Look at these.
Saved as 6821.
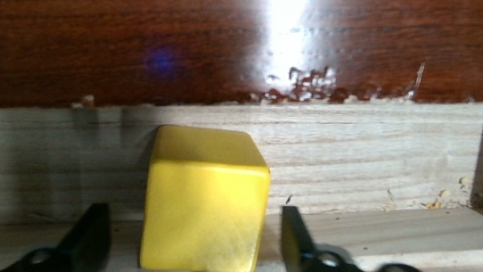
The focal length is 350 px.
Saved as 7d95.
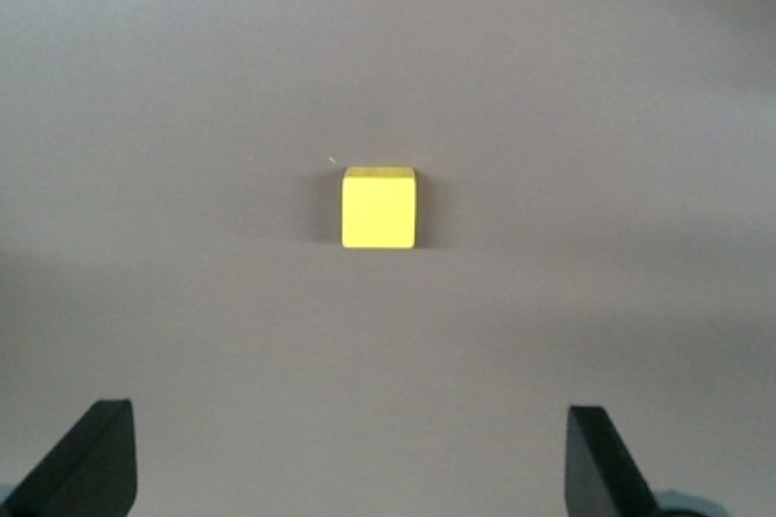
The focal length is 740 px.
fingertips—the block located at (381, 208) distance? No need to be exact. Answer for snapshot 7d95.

34cm

